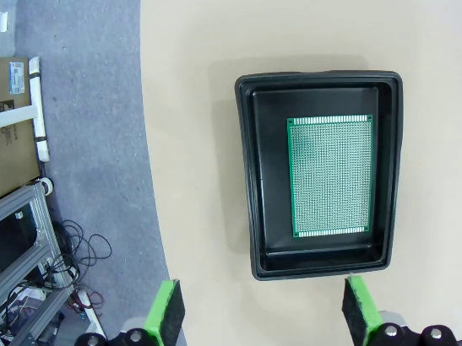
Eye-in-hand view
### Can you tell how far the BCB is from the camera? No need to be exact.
0.28 metres

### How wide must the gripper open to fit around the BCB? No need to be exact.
0.08 metres

